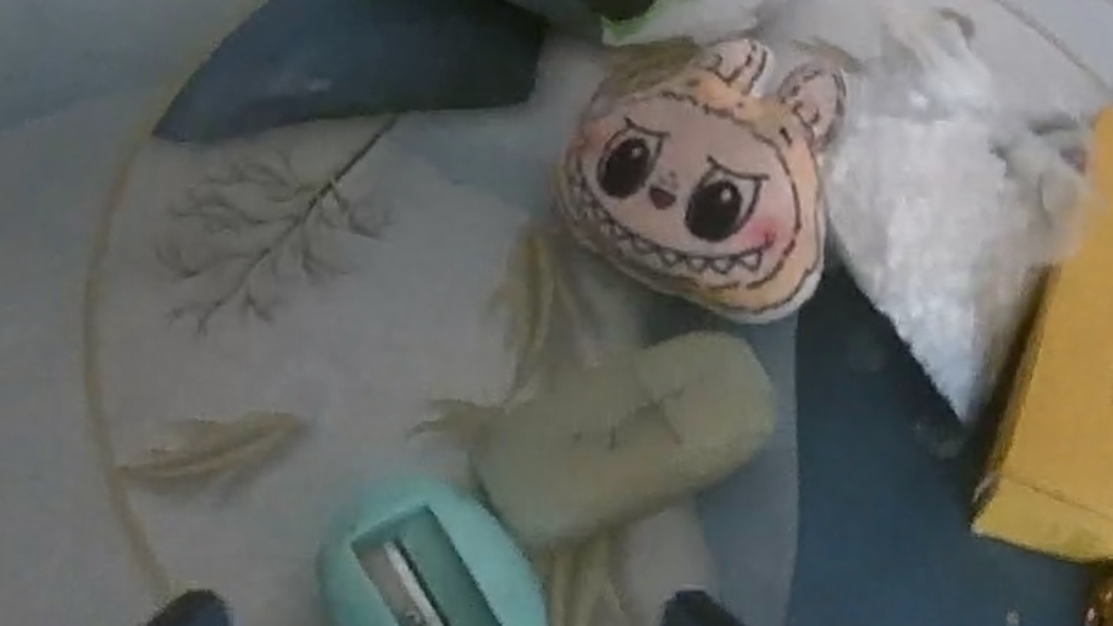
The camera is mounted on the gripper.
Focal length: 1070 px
A cursor meant for the pale green mouse was placed on the teal sharpener by mistake. Which direction, as seen in this photo, corrects it: left or right?

right

If a cloth were dragged sideways across the view toward the left, which would be the final one it met, the teal sharpener or the pale green mouse?

the teal sharpener

